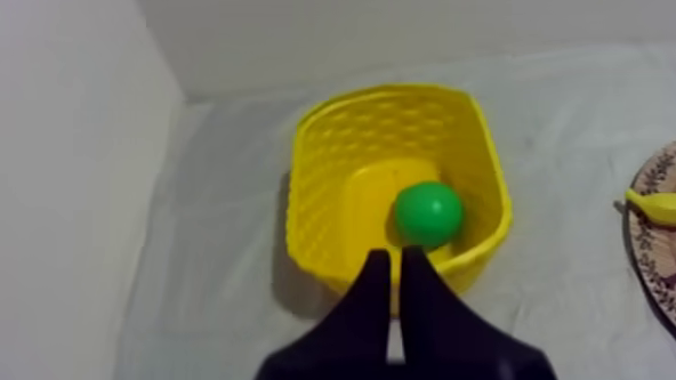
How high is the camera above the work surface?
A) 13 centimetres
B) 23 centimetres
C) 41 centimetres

C

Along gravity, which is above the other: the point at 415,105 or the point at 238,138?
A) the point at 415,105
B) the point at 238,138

A

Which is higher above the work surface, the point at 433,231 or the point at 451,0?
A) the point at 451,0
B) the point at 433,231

A

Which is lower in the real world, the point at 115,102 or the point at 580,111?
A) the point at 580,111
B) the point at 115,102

A

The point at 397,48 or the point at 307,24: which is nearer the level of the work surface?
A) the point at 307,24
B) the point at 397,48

B

